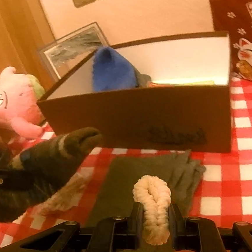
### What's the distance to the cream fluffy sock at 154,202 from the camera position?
133 mm

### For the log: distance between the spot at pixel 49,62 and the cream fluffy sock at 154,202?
613 mm

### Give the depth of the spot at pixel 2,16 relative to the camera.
550 mm

